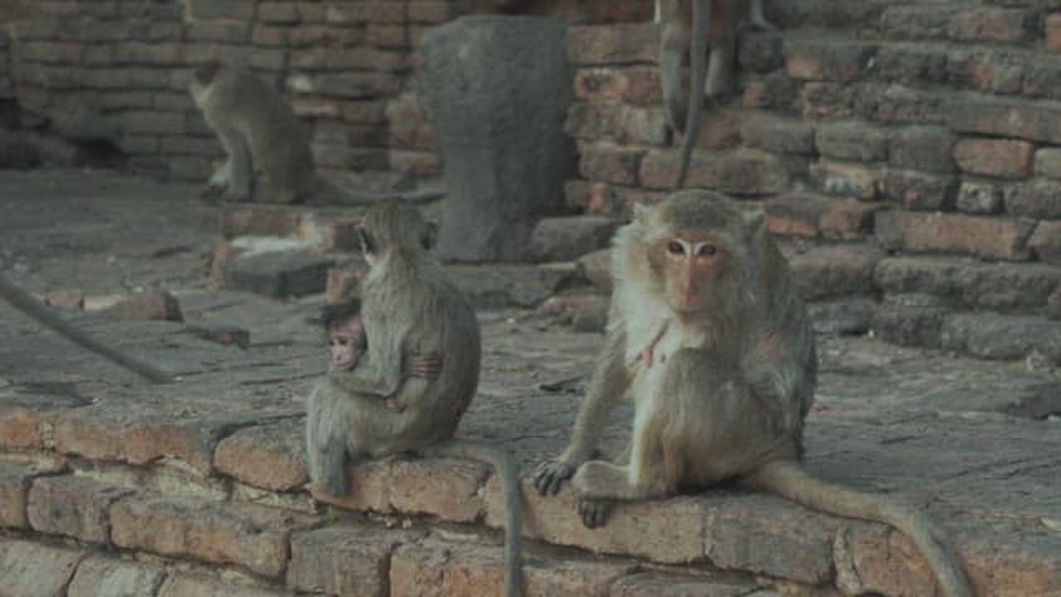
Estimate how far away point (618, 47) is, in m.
10.211
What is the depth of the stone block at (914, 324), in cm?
846.9
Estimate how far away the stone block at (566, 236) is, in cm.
1015.6
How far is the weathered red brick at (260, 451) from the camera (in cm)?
630.5
